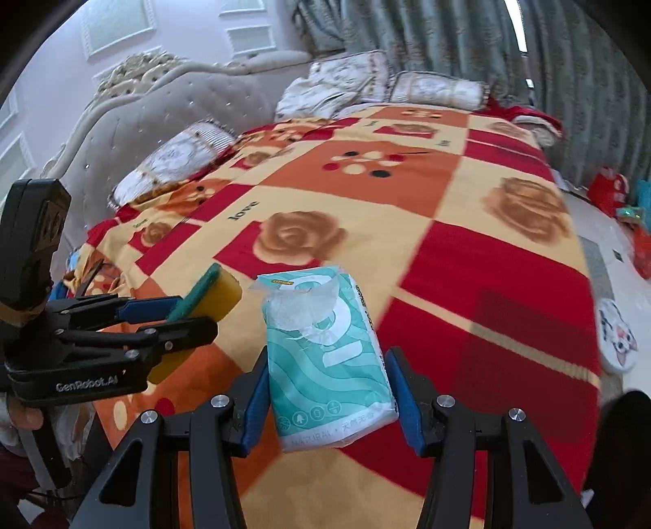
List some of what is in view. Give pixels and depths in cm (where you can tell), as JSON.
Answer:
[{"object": "cat-face mat", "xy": [618, 333]}, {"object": "blanket", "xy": [488, 285], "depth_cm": 20.7}, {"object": "sponge", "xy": [223, 293], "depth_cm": 14.5}, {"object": "tufted headboard", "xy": [134, 118]}]

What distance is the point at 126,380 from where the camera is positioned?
80mm

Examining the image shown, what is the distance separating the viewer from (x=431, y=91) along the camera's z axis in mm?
1069

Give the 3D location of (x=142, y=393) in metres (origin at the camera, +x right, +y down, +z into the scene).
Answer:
(-0.195, 0.110, 0.196)

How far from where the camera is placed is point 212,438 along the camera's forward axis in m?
0.06

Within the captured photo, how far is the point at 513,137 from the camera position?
1.570 ft

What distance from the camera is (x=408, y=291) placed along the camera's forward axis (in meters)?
0.22

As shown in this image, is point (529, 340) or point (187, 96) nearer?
point (529, 340)

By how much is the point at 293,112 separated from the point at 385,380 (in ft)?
5.27

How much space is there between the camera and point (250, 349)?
0.21 meters

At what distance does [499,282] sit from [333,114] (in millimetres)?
1521

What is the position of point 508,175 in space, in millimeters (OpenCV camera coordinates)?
(329, -206, 333)

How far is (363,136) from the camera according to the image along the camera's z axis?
0.53 metres

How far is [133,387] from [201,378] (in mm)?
128

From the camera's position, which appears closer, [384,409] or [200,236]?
[384,409]

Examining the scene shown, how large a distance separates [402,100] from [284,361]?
1748 mm

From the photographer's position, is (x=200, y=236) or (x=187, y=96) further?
(x=187, y=96)

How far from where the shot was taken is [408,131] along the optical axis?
0.54m
